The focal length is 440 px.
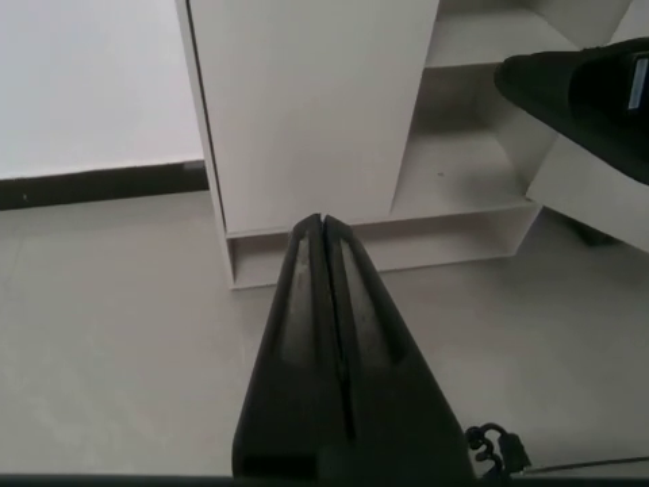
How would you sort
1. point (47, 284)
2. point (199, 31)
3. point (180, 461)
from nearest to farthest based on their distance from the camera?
point (199, 31), point (180, 461), point (47, 284)

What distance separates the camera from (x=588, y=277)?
0.669m

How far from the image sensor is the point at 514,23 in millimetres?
527

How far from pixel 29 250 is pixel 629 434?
0.810 m

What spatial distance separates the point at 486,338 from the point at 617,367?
0.525 feet

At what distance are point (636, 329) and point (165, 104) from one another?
70.6 cm

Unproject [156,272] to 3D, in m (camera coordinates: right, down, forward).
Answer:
(-0.239, 0.041, 0.610)

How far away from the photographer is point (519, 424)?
523 mm

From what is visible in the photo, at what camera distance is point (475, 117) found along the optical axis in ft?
2.188

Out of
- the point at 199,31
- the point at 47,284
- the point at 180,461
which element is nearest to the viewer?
the point at 199,31

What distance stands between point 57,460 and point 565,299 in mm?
669

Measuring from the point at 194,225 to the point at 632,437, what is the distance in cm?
61.8

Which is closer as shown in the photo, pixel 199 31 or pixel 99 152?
pixel 199 31

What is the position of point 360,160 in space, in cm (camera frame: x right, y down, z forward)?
(3.7, -9.0, 48.8)

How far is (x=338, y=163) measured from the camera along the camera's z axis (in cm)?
48.4

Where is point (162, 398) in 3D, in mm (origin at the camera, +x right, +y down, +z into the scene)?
(-190, 182, 504)

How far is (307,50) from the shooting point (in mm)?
384

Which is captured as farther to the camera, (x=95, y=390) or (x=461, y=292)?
(x=461, y=292)

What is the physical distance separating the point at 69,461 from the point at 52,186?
1.318ft

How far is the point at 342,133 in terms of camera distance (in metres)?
0.457

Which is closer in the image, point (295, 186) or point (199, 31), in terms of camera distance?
point (199, 31)

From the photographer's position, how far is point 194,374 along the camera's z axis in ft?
1.726

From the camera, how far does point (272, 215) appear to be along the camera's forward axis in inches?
20.29
